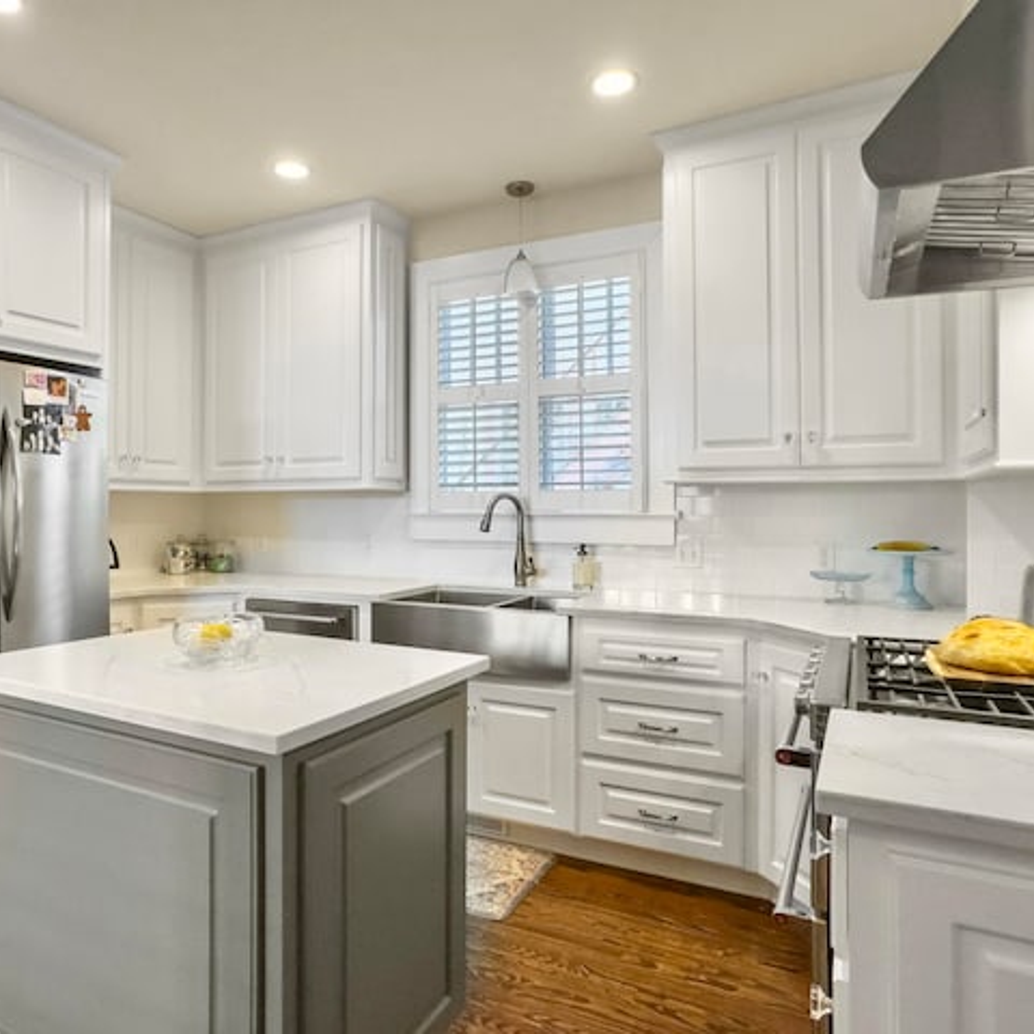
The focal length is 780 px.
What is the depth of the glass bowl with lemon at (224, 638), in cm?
172.1
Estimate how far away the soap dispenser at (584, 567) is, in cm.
319.1
